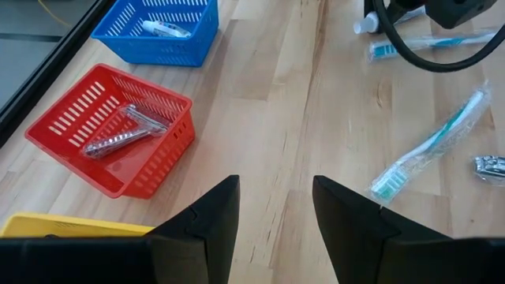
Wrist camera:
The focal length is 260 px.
Operator: Say whether the arm needs to shift left or right to align with the toothbrush near (391,181).
Robot: right
Operator: Say whether the arm needs to shift left or right to align with the red basket near (83,118).
Robot: left
Operator: Determine the axial distance between the fingertips and the toothbrush near (391,181). [millimetres]
Robot: 107 mm
